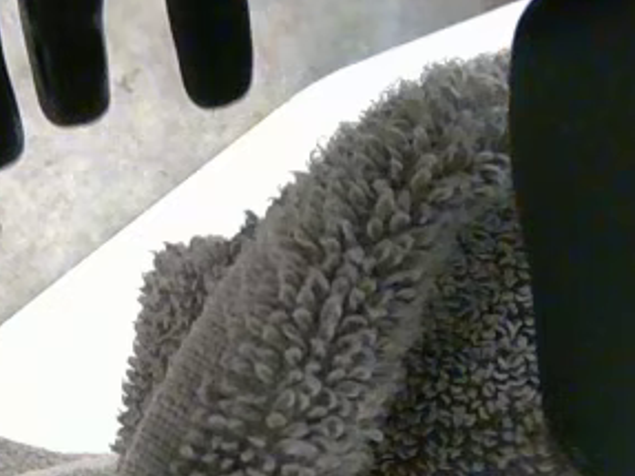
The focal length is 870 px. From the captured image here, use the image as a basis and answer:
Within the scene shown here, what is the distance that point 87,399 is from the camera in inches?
19.36

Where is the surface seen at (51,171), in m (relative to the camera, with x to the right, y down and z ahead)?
(-0.229, -0.057, 0.742)

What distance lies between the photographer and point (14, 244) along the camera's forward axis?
27.73 inches

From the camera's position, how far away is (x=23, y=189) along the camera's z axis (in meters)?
0.720

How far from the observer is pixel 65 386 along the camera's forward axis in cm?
52.1

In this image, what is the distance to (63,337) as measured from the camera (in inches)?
23.60

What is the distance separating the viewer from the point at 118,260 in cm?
71.1

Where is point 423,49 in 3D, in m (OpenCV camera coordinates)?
(0.095, -0.170, 0.845)

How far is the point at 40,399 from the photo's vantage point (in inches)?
20.38

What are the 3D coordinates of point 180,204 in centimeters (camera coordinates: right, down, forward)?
(-12.4, -2.9, 78.0)

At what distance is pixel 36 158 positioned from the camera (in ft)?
2.406

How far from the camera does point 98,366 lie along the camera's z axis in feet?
1.738
